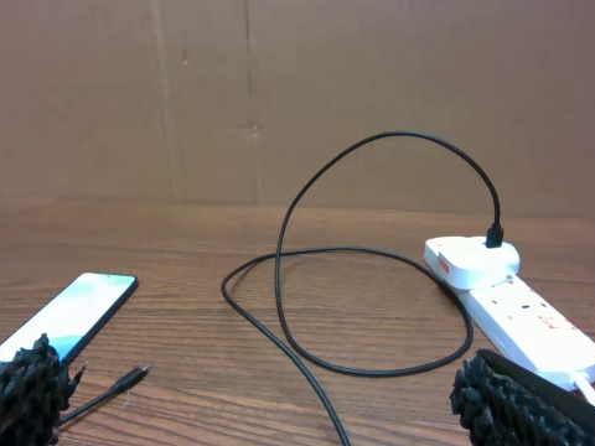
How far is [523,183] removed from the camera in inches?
22.96

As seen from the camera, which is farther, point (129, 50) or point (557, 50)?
point (129, 50)

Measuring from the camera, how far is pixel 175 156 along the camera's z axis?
645 millimetres

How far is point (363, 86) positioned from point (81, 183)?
0.508m

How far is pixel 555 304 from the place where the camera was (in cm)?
41.1

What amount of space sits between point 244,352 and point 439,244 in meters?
0.233

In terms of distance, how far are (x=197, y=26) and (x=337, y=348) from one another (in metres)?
0.473

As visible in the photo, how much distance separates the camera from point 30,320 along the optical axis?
38.2 centimetres

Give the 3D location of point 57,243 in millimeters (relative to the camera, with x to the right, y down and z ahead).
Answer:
(-338, 29, 545)

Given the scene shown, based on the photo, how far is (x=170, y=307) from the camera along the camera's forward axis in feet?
1.350

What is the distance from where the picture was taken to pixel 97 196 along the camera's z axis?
69.8 centimetres

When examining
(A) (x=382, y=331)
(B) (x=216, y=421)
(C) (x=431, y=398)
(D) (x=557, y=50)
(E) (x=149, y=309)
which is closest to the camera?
(B) (x=216, y=421)

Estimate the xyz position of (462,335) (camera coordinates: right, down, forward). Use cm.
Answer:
(14.9, 10.1, 37.2)

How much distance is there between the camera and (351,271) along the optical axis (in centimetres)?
46.8

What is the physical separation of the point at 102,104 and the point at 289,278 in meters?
0.430

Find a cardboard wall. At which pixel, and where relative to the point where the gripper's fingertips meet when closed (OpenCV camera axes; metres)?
(277, 99), offset (-0.024, -0.214, 0.491)

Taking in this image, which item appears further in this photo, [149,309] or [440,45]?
[440,45]

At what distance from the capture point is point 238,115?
602 mm
